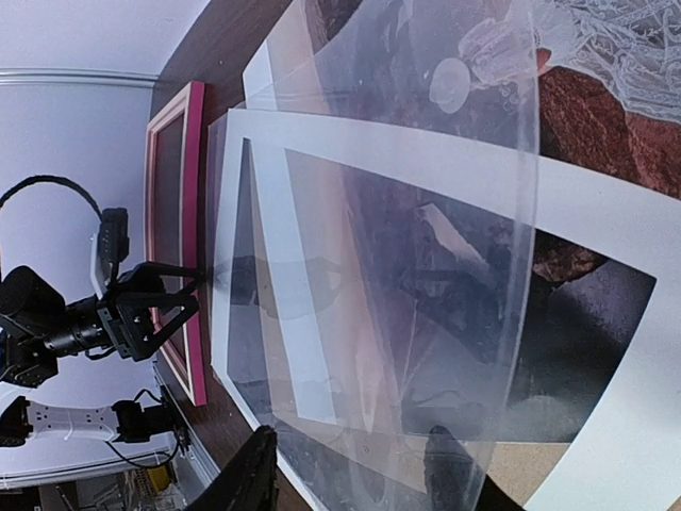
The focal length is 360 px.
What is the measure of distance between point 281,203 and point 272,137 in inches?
2.04

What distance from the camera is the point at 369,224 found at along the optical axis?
183mm

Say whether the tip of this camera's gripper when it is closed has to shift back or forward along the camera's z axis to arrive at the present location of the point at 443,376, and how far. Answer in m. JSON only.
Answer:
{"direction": "forward", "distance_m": 0.059}

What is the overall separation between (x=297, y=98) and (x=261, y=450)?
214 mm

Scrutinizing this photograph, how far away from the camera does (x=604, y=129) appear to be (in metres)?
0.093

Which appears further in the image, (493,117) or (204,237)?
(204,237)

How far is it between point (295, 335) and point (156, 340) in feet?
0.539

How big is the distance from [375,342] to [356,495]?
0.119 m

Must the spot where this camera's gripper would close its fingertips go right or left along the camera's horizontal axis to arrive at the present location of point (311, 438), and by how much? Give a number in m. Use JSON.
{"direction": "left", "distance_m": 0.027}

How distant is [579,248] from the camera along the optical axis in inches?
4.12

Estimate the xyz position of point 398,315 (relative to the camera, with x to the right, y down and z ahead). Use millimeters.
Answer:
(25, 30, 171)

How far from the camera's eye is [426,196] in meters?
0.154

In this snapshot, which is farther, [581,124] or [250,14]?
[250,14]

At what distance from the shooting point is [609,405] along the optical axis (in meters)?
0.095

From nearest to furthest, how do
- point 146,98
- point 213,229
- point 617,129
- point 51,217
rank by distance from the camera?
point 617,129 → point 213,229 → point 51,217 → point 146,98

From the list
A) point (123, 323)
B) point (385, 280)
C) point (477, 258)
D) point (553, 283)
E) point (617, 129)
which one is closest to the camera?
point (617, 129)

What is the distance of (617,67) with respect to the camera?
0.281 feet

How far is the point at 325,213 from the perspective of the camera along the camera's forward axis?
0.211 metres

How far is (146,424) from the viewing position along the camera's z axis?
616 mm

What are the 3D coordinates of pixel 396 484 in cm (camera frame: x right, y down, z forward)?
(2.9, 13.2, 17.6)

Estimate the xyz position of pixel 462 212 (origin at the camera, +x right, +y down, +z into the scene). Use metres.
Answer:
(0.047, -0.016, 0.141)

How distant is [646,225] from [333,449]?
8.69 inches

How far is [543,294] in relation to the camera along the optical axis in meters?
0.116

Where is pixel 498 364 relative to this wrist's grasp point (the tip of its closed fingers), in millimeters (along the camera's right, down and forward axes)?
(59, -10, 38)

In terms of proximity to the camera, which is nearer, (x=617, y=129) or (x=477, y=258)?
(x=617, y=129)

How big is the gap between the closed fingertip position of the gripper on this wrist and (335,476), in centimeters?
16.5

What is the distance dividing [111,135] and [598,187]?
3.067ft
